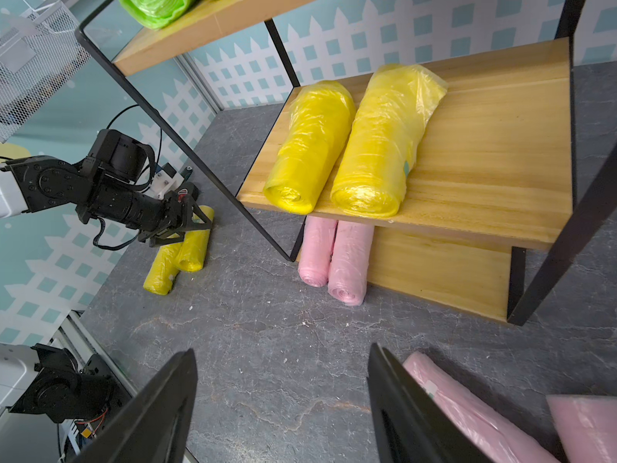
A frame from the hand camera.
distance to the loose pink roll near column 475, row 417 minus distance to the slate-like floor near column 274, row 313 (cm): -17
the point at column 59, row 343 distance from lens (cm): 57
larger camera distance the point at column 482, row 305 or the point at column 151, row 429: point at column 482, row 305
